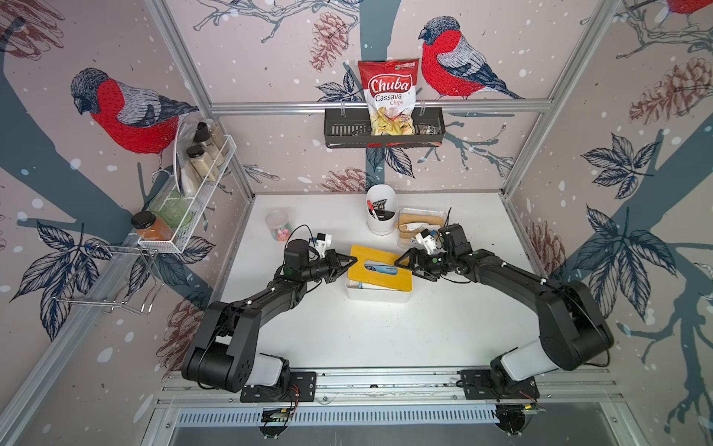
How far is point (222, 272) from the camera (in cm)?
104.0
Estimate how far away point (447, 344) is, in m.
0.83
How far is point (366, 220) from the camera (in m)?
1.09
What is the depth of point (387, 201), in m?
1.06
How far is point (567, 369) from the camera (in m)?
0.45
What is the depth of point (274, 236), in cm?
106.6
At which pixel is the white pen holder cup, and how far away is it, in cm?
(381, 199), 105.3 cm
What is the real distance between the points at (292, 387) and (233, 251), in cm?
59.4
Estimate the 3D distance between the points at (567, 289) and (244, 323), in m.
0.56
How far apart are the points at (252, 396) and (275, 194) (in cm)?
79.8
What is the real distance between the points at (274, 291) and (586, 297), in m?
0.60
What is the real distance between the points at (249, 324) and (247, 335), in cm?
1.7
